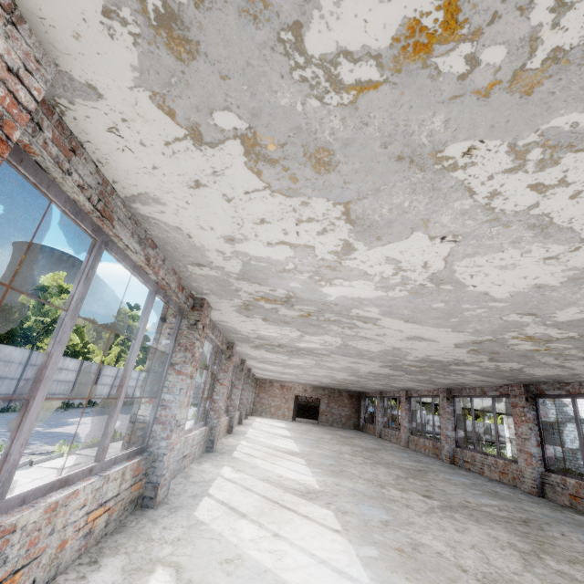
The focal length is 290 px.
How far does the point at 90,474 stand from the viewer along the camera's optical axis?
3.01m

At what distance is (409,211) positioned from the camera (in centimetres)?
230

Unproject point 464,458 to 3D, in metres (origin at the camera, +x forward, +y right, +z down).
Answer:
(12.18, 7.21, 6.95)

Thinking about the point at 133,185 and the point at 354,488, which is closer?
the point at 133,185

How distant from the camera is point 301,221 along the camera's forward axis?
8.61ft

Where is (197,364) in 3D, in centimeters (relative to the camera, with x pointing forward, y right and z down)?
(534, -173, 133)

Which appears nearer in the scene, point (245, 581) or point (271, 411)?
point (245, 581)

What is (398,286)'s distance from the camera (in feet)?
12.0

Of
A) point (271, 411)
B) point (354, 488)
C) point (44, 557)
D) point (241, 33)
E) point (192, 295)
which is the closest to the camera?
point (241, 33)

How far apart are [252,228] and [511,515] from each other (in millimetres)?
8308

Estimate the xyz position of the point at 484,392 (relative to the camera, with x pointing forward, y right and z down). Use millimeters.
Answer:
(11648, 7662, 4022)

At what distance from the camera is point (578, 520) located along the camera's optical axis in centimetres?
668

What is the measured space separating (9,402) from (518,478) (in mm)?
26851

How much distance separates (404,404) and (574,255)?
17.5m

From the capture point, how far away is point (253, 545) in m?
3.55

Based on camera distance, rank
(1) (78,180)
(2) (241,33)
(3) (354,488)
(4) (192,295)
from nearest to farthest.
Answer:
(2) (241,33), (1) (78,180), (4) (192,295), (3) (354,488)

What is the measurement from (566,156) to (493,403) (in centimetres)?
1247

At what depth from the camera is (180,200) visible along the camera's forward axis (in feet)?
8.42

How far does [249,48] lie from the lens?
4.50ft

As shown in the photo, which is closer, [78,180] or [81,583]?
[78,180]

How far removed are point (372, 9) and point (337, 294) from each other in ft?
10.7

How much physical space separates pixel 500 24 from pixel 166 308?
17.0 ft

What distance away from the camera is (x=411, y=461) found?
39.7 ft
